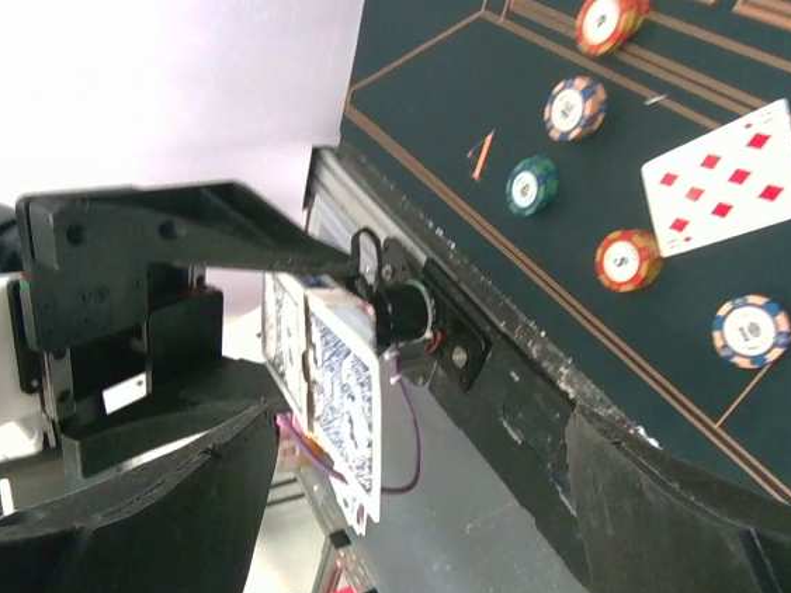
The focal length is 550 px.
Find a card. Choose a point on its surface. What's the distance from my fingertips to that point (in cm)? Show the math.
Where the fingertips would meet: at (419, 416), depth ≈ 14.9 cm
Card: at (731, 183), depth ≈ 31.9 cm
Ahead = object depth - fingertip depth = 31.9 - 14.9 = 17.0 cm
Right of the fingertips ≈ 18.1 cm
Down from the fingertips ≈ -11.3 cm
Distance = sqrt(ahead^2 + right^2 + down^2) = sqrt(17.0^2 + 18.1^2 + (-11.3)^2) = 27.3 cm
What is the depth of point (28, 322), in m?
0.207
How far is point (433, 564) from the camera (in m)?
0.672
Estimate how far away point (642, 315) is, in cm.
38.1
